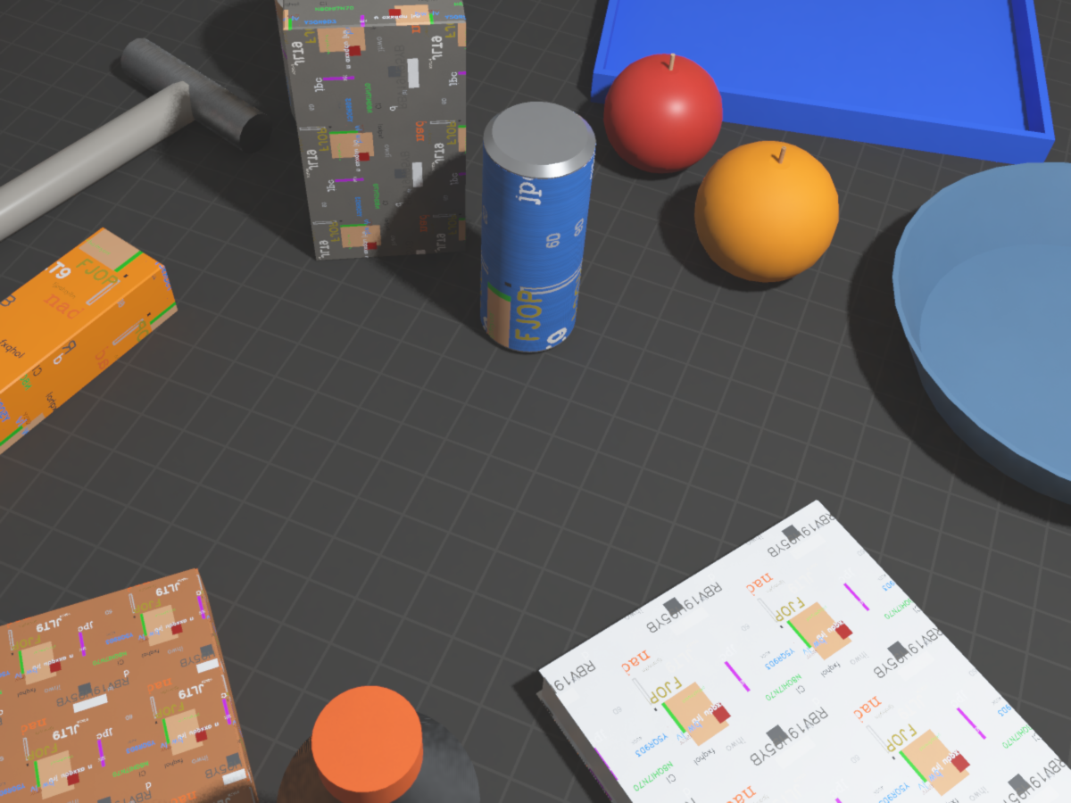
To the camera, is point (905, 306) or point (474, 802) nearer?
point (474, 802)

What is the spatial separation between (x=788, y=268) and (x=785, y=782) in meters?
0.286

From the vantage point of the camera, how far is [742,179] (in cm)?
63.2

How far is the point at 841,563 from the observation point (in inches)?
21.28

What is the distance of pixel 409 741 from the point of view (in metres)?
0.321

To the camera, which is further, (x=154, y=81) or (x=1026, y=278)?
(x=154, y=81)

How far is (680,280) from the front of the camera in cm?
67.8

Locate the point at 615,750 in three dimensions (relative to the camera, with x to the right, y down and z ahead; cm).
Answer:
(3.3, 14.4, 48.2)

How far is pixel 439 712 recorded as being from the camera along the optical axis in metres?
0.515

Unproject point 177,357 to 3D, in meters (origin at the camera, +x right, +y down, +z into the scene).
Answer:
(-0.192, -0.024, 0.627)

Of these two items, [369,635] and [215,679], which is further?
[369,635]

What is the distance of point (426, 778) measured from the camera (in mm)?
340

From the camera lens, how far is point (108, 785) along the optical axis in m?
0.463

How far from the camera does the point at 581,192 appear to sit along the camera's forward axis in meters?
0.555

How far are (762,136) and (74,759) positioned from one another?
54.2cm

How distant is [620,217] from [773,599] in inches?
10.84

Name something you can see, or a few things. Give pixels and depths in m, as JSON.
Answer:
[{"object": "can", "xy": [534, 223], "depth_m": 0.558}]

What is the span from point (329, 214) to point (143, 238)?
0.388ft
